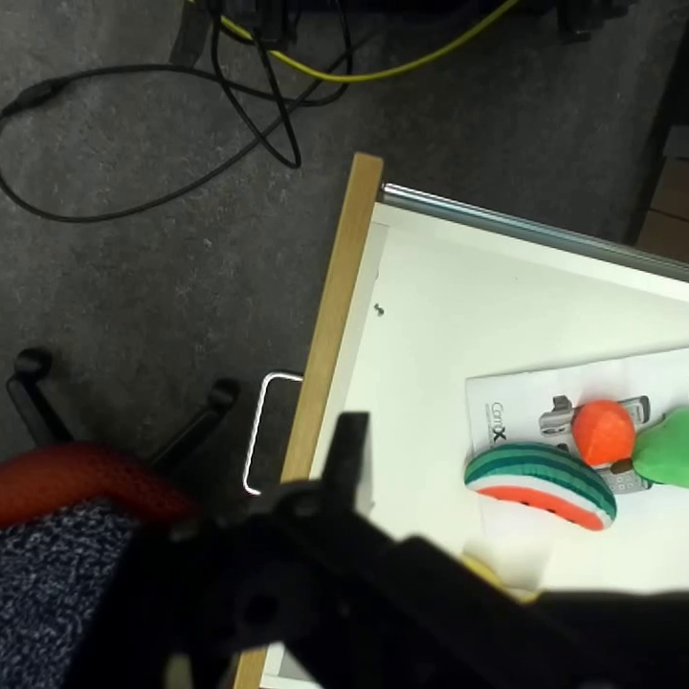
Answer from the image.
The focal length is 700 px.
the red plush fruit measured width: 4.9 cm
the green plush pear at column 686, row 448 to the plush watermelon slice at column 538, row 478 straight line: 12.1 cm
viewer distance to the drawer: 56.5 cm
